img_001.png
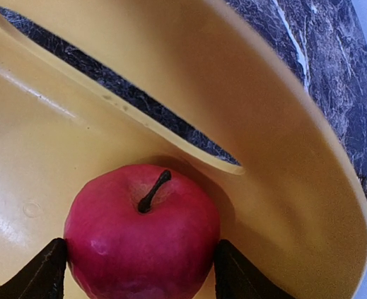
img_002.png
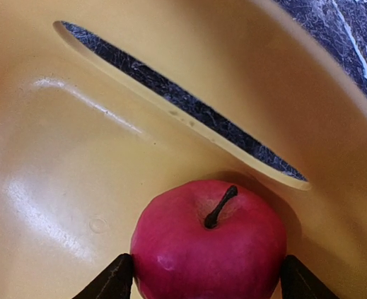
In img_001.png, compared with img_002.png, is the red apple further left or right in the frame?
left

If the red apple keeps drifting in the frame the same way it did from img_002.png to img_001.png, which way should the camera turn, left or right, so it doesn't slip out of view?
left

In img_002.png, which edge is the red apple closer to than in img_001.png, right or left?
right

